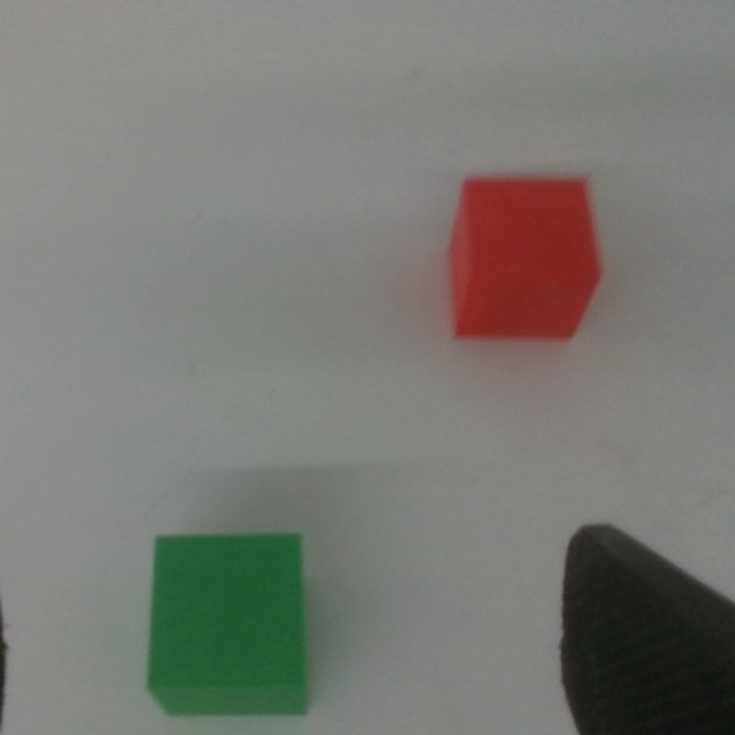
1. Relative to the gripper, is the green cube seen at (225,621) on the left? (yes/no)
Yes.
2. wrist view, how much up or down to line the jaws with the green cube seen at (225,621) in meters?
Down: 0.114 m.
3. gripper to the red cube seen at (525,254): go left or go right?
Right.
4. How much further along its pointing direction must the tool tip go to reach the level of the green cube seen at (225,621) in meters?
0.145 m.
5. how much further does the gripper need to advance to be level with the red cube seen at (525,254)
(Unit: meters)
0.251 m.
